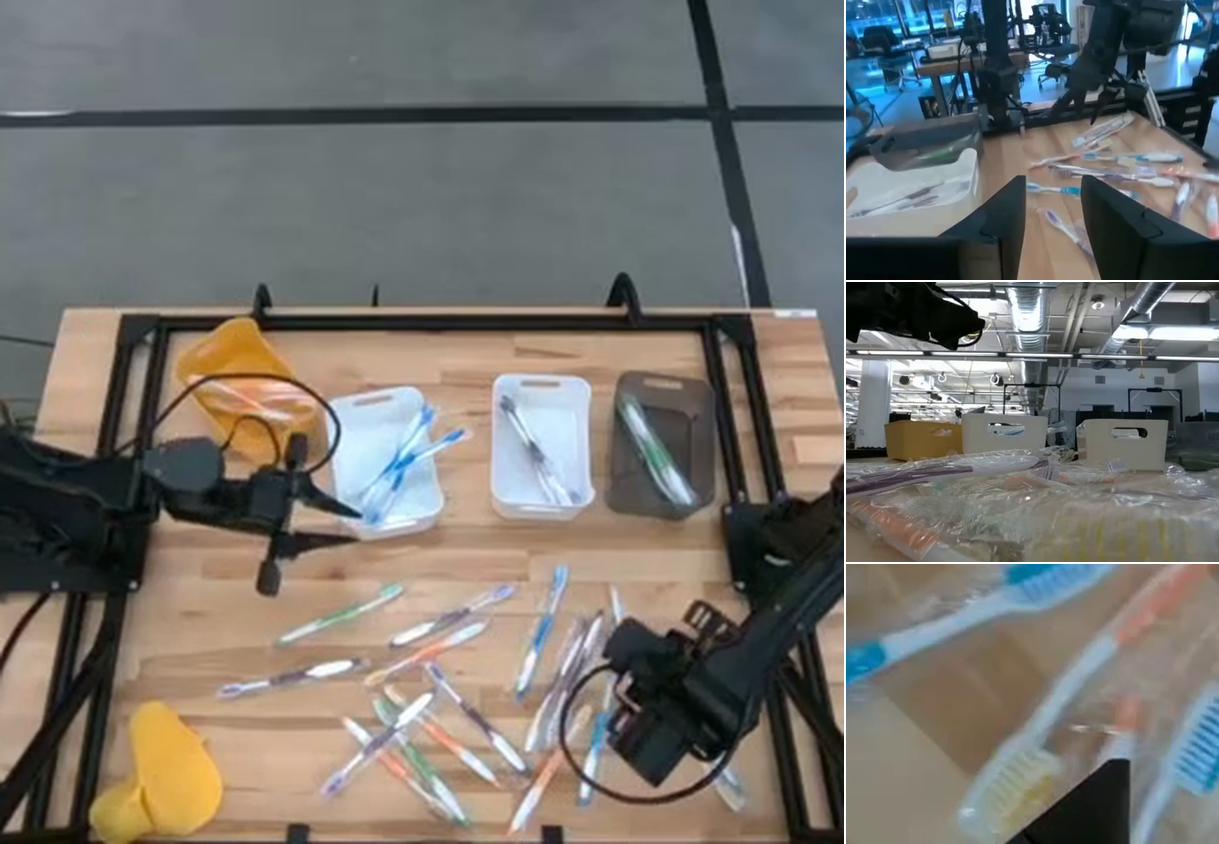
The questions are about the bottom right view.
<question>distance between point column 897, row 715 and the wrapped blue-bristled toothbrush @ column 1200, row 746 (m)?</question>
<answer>0.085 m</answer>
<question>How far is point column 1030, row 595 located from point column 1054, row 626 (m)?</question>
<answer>0.014 m</answer>
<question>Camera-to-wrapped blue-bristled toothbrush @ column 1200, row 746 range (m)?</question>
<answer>0.169 m</answer>
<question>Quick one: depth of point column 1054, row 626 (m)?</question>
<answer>0.162 m</answer>
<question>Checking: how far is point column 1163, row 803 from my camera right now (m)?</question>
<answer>0.175 m</answer>
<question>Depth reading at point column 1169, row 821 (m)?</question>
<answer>0.177 m</answer>
